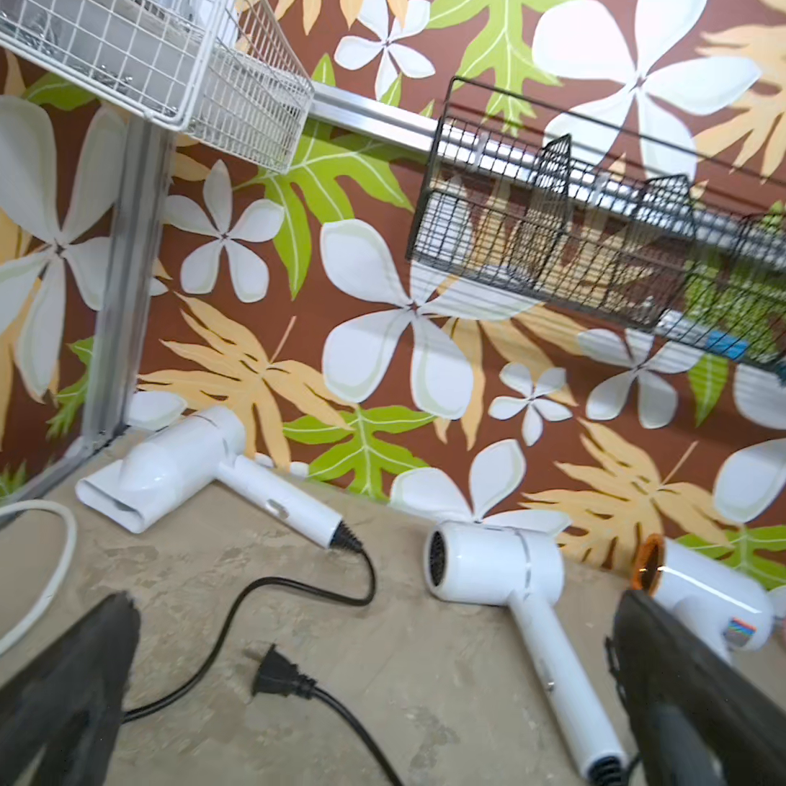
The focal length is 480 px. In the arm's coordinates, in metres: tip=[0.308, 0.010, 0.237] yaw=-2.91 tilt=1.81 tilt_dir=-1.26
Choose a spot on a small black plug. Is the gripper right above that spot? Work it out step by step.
Small black plug: at (280, 679)
Going straight down, the gripper lands: below the image
Gap right in the image ≈ -0.004 m
Gap up in the image ≈ 0.186 m
Image right, in the arm's axes = (cos(yaw), sin(yaw)) = (cos(-2.91), sin(-2.91)) = (-0.973, -0.230)
Image up, in the arm's axes = (-sin(yaw), cos(yaw)) = (0.230, -0.973)
Move = gap right · image right + gap up · image up = -0.004 · (-0.973, -0.230) + 0.186 · (0.230, -0.973) = (0.047, -0.180) m
Goal = tip + move = (0.308, 0.010) + (0.047, -0.180) = (0.355, -0.170) m
Distance to move = √(0.047² + (-0.180)²) = 0.186 m
Lined up (within 0.02 m)? 0.186 ≥ 0.02, so no
